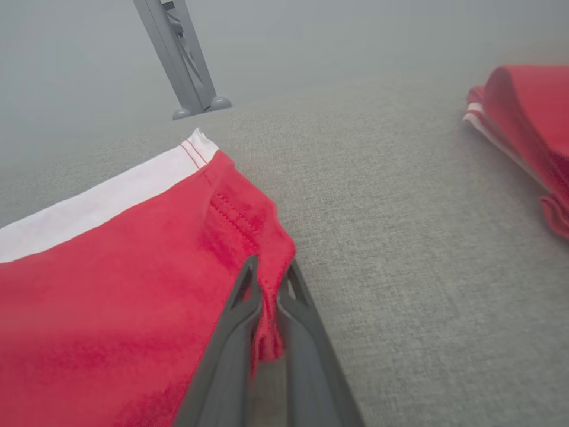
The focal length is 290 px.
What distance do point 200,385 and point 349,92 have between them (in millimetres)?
235

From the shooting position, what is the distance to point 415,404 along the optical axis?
90mm

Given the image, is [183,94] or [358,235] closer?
[358,235]

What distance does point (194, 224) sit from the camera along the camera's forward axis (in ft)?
0.468

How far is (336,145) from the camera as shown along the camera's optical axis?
0.190 meters

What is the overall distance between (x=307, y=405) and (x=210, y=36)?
0.568 metres

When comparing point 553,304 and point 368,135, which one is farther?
point 368,135

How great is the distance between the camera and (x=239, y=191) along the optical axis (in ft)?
0.464

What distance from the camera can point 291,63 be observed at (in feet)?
1.777

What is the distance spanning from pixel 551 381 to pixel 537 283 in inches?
1.40

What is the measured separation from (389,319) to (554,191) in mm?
84

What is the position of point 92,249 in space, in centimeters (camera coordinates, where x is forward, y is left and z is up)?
(14.4, 10.0, -1.9)

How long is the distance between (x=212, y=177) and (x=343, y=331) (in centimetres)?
10.6

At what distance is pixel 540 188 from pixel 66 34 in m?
0.627

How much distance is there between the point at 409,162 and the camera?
0.167 m

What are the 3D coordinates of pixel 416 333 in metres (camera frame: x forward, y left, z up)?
(0.104, -0.047, -0.043)

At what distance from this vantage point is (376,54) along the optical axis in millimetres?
543

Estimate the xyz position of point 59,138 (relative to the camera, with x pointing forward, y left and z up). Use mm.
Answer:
(577, 461, 155)

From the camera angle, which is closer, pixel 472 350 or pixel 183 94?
pixel 472 350

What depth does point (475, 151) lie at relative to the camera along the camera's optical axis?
16.5 centimetres

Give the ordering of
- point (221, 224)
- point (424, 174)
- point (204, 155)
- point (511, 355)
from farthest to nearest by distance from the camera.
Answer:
point (204, 155), point (424, 174), point (221, 224), point (511, 355)

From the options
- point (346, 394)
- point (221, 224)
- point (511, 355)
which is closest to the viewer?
point (346, 394)

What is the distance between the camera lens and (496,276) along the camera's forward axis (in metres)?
0.115
